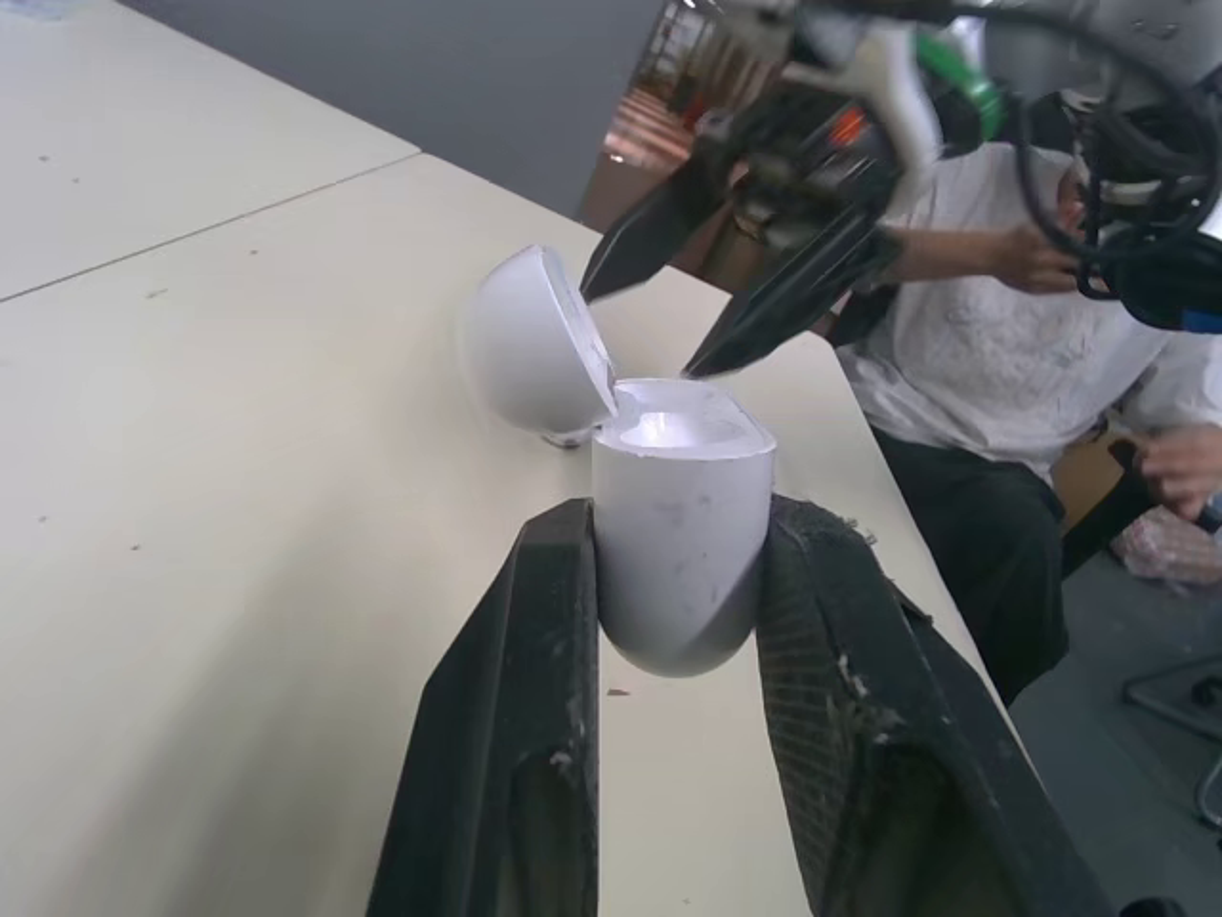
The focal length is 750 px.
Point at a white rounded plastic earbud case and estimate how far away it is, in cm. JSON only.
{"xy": [680, 453], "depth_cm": 8.0}
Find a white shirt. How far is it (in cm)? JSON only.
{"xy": [982, 367], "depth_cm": 100.0}
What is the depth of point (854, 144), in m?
0.225
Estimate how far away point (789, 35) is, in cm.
21.0
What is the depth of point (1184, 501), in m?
0.866
